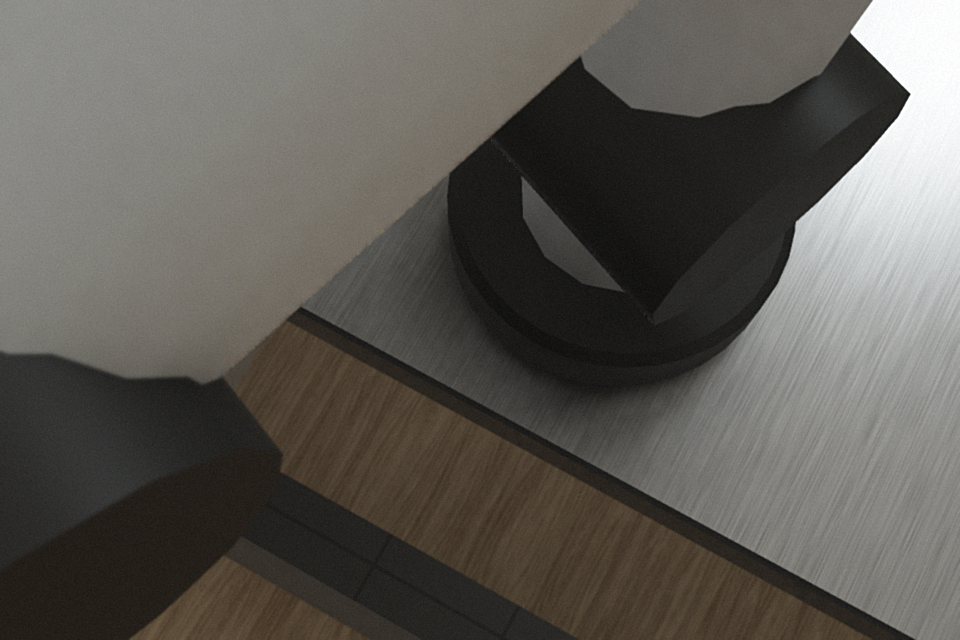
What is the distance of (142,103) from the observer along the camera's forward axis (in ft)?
0.580

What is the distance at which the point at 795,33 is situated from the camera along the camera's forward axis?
29.6 cm

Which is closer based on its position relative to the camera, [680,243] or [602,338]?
[680,243]

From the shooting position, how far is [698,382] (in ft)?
1.551

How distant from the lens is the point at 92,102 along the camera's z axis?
6.95 inches

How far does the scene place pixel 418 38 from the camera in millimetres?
179

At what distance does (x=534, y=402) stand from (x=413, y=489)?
689 millimetres

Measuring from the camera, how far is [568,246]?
42.5 centimetres

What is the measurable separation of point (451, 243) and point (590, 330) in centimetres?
6.3

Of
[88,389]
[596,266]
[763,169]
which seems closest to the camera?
[88,389]

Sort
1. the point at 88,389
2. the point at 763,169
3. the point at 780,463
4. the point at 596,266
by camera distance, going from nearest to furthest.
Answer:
the point at 88,389 → the point at 763,169 → the point at 596,266 → the point at 780,463

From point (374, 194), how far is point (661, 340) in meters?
0.258

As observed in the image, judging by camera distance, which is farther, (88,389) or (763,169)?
(763,169)

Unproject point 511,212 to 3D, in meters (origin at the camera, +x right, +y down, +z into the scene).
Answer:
(0.011, -0.038, 0.453)

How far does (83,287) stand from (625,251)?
0.627 feet

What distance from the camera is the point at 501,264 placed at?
0.448 meters

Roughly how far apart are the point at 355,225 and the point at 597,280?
248mm

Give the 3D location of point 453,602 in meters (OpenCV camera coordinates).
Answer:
(-0.007, 0.075, 0.341)

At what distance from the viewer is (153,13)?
17.5cm

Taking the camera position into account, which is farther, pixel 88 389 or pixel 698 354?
pixel 698 354

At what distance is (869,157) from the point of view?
1.639 feet

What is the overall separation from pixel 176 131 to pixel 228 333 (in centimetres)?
3.7

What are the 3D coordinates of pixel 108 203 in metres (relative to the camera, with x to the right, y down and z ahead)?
(-0.052, -0.016, 0.180)
